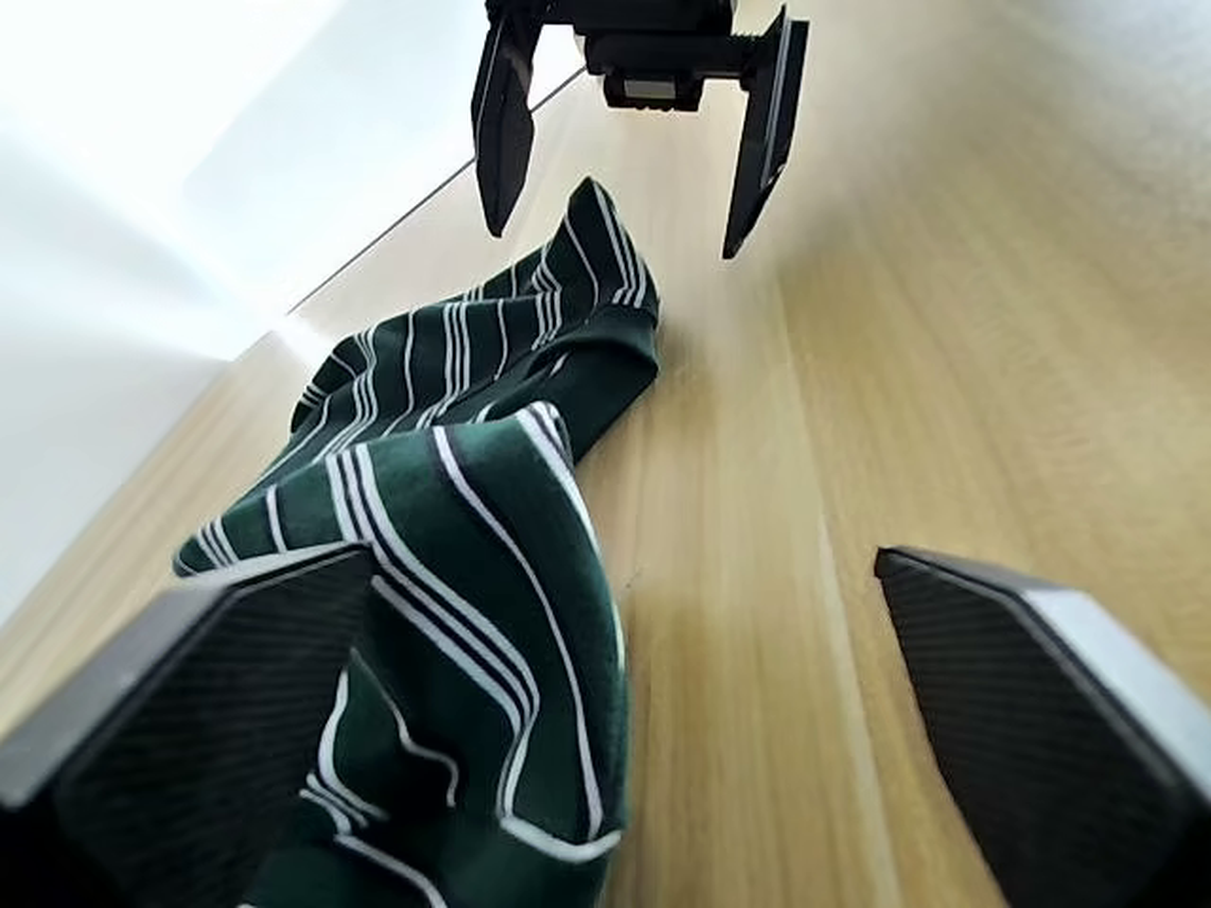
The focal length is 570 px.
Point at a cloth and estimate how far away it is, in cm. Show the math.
Position in the image: (464, 785)
Opposite edges: (201, 528), (596, 556)
Size in the image = sqrt((596 - 201)^2 + (556 - 528)^2) = 396 px
Physical size: about 7.4 cm
Distance from the camera = focal length * physical size / size in the image = 570 * 7.4 / 396 = 10.7 cm
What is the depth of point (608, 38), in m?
0.212
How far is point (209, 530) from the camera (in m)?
0.107
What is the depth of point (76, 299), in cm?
67.9
